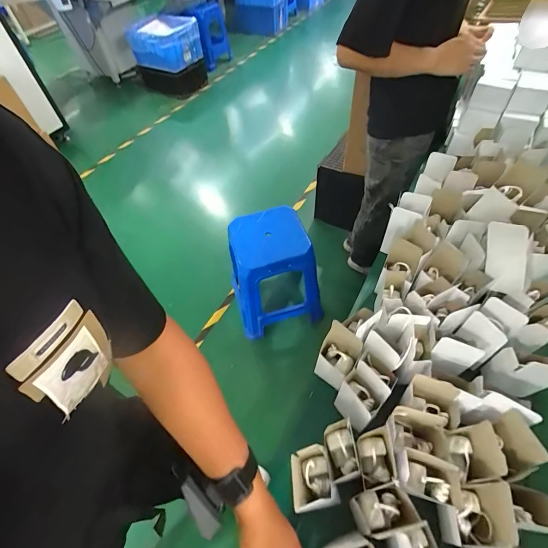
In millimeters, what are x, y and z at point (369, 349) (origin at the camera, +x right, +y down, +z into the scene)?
(165, 129, 549)

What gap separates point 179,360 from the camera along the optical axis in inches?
15.19

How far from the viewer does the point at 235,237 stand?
4.520 ft

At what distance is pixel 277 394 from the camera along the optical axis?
1613mm

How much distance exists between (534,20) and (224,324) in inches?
69.82

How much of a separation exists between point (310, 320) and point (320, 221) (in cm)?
76.3

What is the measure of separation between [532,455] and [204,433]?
46.2 cm

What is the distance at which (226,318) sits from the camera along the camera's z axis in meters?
1.785

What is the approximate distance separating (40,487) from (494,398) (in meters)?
0.537

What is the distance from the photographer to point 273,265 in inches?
46.06

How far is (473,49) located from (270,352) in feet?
4.660

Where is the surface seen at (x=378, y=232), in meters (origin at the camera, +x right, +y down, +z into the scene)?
(0.447, -0.176, 1.359)

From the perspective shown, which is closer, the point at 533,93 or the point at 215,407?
the point at 215,407

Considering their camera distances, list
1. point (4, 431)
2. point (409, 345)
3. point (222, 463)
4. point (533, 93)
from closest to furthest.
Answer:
point (4, 431) < point (222, 463) < point (409, 345) < point (533, 93)

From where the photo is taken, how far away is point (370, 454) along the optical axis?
1.528 ft

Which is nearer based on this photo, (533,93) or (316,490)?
(316,490)

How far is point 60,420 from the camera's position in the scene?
0.261 metres

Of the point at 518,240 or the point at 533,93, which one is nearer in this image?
the point at 518,240

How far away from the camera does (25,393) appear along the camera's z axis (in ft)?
0.708

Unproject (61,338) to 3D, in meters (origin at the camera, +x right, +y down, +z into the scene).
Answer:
(-0.154, 0.047, 0.231)

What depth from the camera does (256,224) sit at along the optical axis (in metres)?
1.385

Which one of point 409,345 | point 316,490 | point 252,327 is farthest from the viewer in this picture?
point 252,327

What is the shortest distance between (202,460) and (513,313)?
538 millimetres
